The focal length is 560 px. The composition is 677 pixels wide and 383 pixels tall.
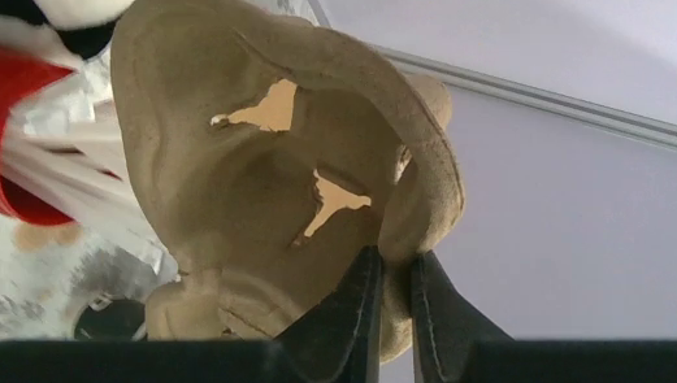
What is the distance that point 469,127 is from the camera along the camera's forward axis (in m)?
0.977

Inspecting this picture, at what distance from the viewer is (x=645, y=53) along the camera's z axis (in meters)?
0.722

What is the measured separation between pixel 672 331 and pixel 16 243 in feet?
2.851

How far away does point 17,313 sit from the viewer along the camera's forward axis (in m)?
0.597

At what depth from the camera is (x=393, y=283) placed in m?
0.135

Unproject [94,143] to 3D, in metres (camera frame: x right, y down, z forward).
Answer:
(-0.163, -0.033, 0.400)

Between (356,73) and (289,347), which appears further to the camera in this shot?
(356,73)

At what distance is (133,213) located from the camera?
1.360 ft

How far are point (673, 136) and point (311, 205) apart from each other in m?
0.904

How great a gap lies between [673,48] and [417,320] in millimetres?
765

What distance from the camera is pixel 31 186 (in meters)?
0.404

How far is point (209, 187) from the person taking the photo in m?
0.172

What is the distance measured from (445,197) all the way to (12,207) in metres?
0.351

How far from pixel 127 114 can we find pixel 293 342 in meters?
0.095

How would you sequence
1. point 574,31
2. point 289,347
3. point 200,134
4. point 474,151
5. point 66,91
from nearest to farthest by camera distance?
1. point 289,347
2. point 200,134
3. point 66,91
4. point 574,31
5. point 474,151

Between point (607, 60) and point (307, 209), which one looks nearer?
point (307, 209)

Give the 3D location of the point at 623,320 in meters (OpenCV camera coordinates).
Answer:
(0.447, 0.202, 0.831)

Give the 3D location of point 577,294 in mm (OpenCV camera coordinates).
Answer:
(384, 165, 857)

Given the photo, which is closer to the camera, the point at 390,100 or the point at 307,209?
the point at 390,100

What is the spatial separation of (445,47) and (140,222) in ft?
2.169

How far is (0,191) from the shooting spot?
13.80 inches

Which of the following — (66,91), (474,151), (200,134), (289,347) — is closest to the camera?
(289,347)

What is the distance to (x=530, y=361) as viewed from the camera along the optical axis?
0.107 feet
